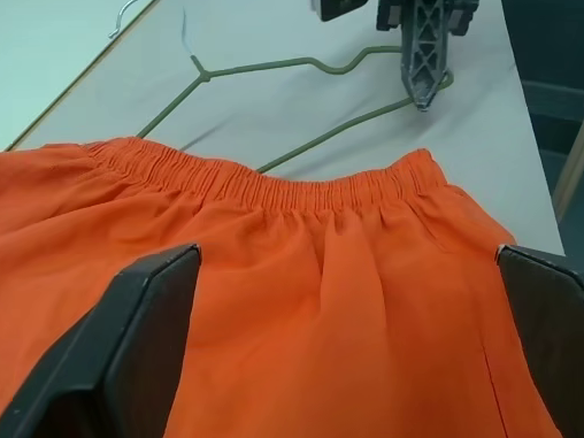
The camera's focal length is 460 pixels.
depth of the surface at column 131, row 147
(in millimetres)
About 275 millimetres.
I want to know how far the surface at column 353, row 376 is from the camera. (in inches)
About 6.6 inches.
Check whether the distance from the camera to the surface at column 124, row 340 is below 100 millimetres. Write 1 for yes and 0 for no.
1
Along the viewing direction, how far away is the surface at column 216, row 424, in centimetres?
About 17.2 centimetres.
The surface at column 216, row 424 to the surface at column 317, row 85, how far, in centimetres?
About 27.7 centimetres.
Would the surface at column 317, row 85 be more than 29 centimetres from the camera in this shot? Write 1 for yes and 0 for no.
1
